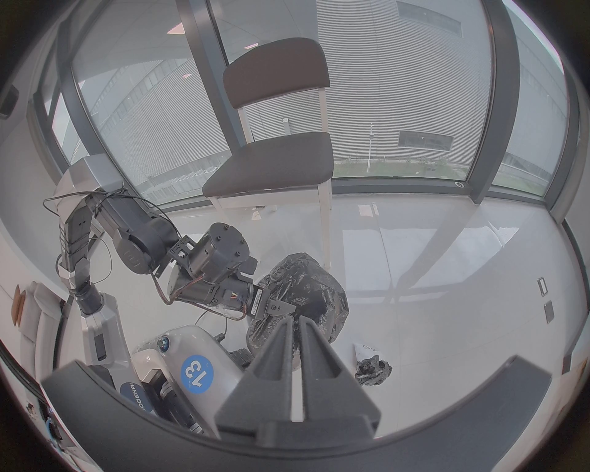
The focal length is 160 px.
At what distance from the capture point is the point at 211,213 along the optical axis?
1.113 m

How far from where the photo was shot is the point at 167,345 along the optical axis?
310mm

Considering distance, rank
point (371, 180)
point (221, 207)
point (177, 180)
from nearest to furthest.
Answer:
1. point (221, 207)
2. point (371, 180)
3. point (177, 180)

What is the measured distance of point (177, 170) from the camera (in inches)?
39.42

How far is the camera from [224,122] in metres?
0.604

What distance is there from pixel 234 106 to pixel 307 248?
70.2cm

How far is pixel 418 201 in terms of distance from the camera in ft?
2.608

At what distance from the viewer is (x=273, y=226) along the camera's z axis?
892 millimetres

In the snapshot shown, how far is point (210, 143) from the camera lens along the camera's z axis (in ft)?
2.718

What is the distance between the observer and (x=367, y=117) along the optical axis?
644 mm

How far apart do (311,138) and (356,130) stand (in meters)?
0.417

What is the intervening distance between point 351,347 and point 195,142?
4.356 feet

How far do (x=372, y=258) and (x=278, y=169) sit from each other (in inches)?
21.19

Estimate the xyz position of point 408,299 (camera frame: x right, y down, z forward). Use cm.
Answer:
(44.2, 24.3, 51.1)

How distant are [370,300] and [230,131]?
3.127 ft

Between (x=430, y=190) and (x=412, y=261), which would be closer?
(x=412, y=261)

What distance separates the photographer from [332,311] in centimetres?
34.0

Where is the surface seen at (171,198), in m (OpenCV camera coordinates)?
(-1.158, -0.353, 1.246)

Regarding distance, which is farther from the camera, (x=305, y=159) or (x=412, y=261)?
(x=412, y=261)

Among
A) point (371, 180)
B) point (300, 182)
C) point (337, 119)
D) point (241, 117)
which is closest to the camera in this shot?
point (300, 182)

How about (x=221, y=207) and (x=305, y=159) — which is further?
(x=221, y=207)

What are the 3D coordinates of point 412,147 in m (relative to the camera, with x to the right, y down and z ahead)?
(0.668, -0.507, 0.698)

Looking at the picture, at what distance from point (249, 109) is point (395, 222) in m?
0.941
